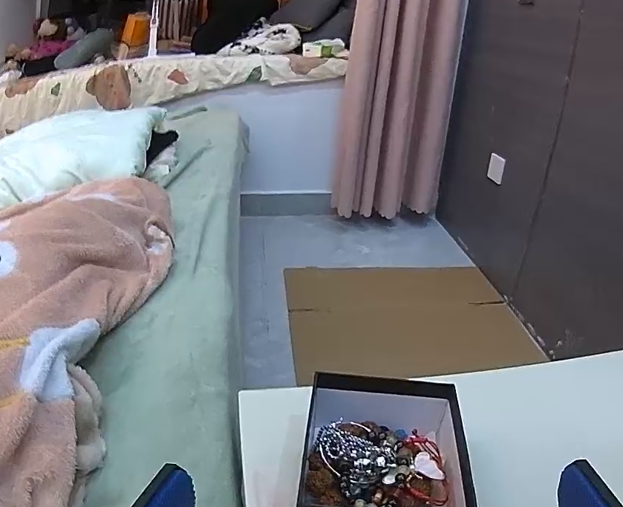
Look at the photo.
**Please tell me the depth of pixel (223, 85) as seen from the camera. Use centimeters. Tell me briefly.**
Pixel (223, 85) sits 166.1 centimeters from the camera.

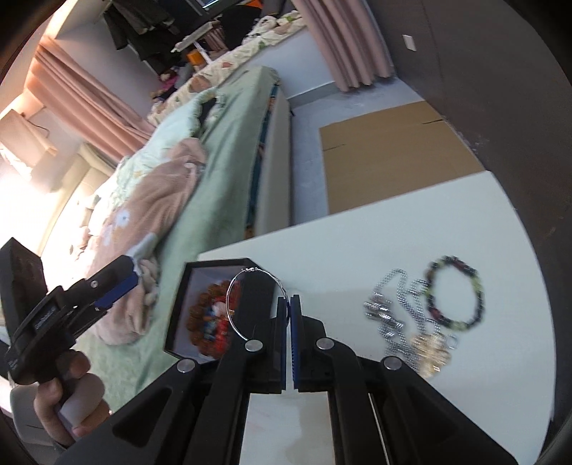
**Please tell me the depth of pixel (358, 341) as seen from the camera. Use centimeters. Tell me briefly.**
Pixel (358, 341) sits 17.8 centimeters from the camera.

